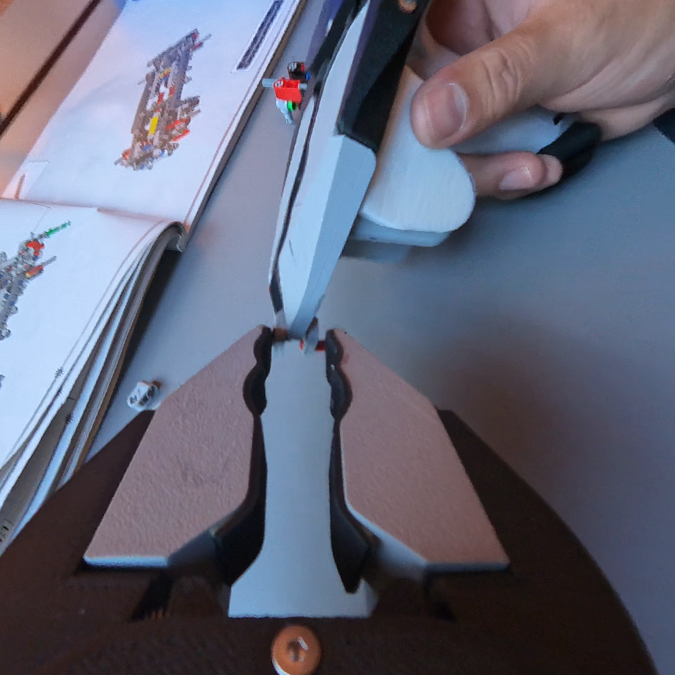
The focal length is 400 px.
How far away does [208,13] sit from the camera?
36.5cm

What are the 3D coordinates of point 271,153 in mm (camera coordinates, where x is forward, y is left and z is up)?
(269, 45, 116)

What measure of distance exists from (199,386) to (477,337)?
0.128 metres

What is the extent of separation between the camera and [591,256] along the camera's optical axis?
19.2 centimetres

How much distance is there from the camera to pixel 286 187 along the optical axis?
0.177 m

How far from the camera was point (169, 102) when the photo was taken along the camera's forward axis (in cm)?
31.4

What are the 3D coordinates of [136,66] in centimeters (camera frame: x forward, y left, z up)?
(35.4, 17.5, 23.1)

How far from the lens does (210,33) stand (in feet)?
1.144

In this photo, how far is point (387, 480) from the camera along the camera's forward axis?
7.6 centimetres

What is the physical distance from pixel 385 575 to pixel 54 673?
0.159 ft

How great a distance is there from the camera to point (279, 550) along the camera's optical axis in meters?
0.156

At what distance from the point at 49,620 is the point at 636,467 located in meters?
0.176

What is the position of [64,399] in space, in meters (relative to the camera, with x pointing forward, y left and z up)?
(0.193, 0.141, -0.033)

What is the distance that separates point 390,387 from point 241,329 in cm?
12.7

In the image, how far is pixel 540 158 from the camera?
17.8cm

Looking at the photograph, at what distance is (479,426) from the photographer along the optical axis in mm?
166
